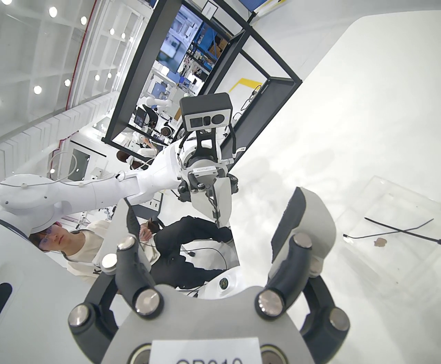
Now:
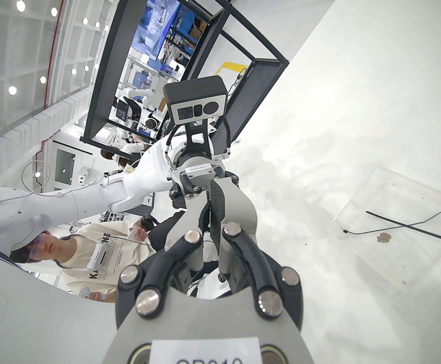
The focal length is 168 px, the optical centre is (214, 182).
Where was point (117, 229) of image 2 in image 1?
hidden
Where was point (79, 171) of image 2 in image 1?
[92, 171]
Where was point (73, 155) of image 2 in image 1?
[88, 156]
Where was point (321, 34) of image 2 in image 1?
[332, 58]
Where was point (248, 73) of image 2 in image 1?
[263, 90]
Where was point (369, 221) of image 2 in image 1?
[367, 226]
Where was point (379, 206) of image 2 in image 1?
[377, 213]
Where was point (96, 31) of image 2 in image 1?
[122, 42]
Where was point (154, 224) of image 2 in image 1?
[160, 227]
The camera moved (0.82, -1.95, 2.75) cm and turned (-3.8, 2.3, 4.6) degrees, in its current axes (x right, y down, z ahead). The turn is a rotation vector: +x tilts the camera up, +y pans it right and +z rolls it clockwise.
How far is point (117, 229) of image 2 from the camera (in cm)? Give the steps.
In image 1: hidden, so can't triangulate
Depth by eye ≈ 99.5 cm
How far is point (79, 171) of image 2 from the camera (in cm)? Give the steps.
In image 1: (92, 171)
Lens distortion: small
With the camera's turn undone = (92, 171) rotated by (3.8, -2.3, -4.6) degrees = (80, 170)
Disparity in x = 80 − 79 = 1 px, too small to triangulate
Depth by eye ≈ 406.5 cm
